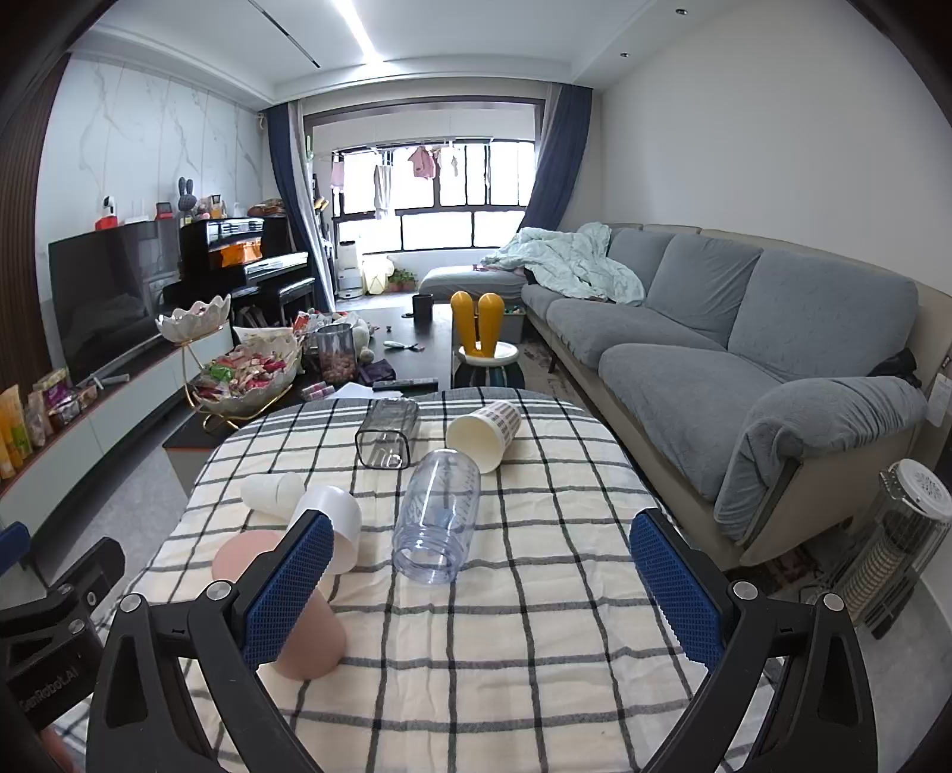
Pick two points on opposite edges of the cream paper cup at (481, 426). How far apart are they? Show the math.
Physical size: about 6.1 cm
Opposite edges: (465, 414), (508, 447)
Size in the image = sqrt((508 - 465)^2 + (447 - 414)^2) = 54 px
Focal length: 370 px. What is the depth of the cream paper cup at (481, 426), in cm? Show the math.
Depth = focal length * physical size / size in the image = 370 * 6.1 / 54 = 41.8 cm
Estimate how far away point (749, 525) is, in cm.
51.2
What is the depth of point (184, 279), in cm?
177.9
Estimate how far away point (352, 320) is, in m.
1.067
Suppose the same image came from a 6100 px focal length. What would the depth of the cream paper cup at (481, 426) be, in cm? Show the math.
Depth = focal length * physical size / size in the image = 6100 * 6.1 / 54 = 689.1 cm
